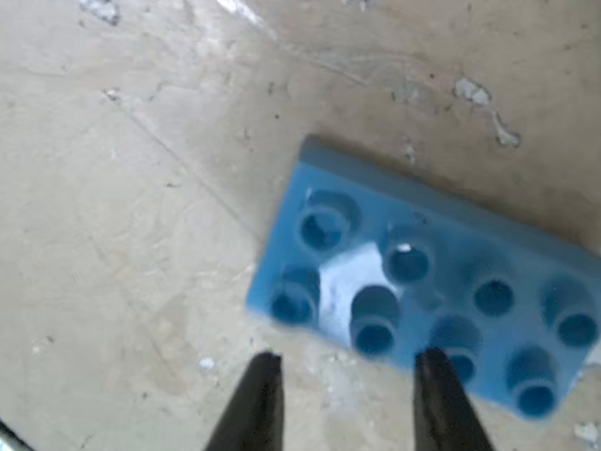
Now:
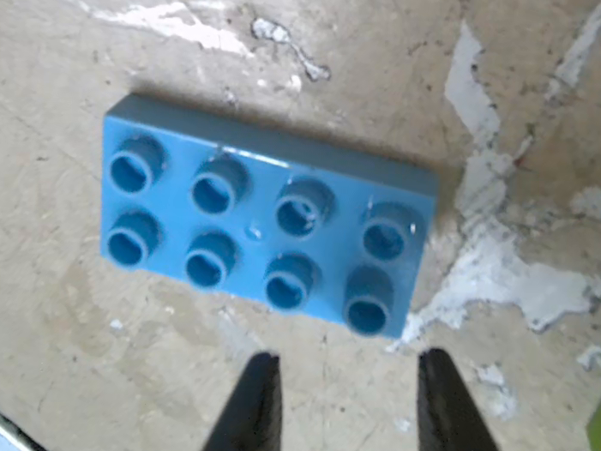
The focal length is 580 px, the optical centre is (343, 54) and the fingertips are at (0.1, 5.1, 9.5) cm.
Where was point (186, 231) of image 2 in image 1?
[352, 286]
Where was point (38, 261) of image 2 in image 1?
[132, 291]
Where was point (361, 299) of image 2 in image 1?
[536, 383]
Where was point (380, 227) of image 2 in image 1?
[582, 317]
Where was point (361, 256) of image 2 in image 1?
[538, 336]
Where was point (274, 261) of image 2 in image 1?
[444, 332]
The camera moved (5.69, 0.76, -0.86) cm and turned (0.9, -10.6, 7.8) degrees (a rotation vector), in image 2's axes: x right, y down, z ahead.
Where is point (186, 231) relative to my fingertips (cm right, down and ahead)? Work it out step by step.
Match in image 1: (352, 286)
Lens distortion: small
Corrected for the turn = (352, 286) rotated by (-0.9, 10.6, -7.8) degrees = (494, 292)
Shift in x = 494 - 186 = 308 px
Pixels from centre = 494 - 343 = 151 px
Depth = (focal length × move right - pixels from centre × move ahead) / shift = (580 × 5.69 - 151 × (-0.86)) / 308 = (3300.2 - (-129.86)) / 308 = 3430.06 / 308 = 11.1 cm
Right of the camera ≈ -3.0 cm
Down from the camera ≈ 3.2 cm
Offset = (right, down, depth) - fingertips = (-3.0, 3.2, 11.1) - (0.1, 5.1, 9.5) = (-3.1, -1.9, 1.6) cm
Is that point where the fingertips would close? no
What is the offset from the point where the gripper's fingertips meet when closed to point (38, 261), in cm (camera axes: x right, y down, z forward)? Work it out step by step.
Match in image 1: (132, 291)
Lens distortion: small
Corrected for the turn = (132, 291) rotated by (-0.9, 10.6, -7.8) degrees = (279, 310)
Shift in x = 279 - 38 = 241 px
Pixels from centre = 279 - 343 = -64 px
Depth = (focal length × move right - pixels from centre × move ahead) / shift = (580 × 5.69 - (-64) × (-0.86)) / 241 = (3300.2 - 55.04) / 241 = 3245.16 / 241 = 13.5 cm
Right of the camera ≈ -7.2 cm
Down from the camera ≈ 4.5 cm
Offset = (right, down, depth) - fingertips = (-7.2, 4.5, 13.5) - (0.1, 5.1, 9.5) = (-7.3, -0.6, 4.0) cm
Is that point where the fingertips would close? no
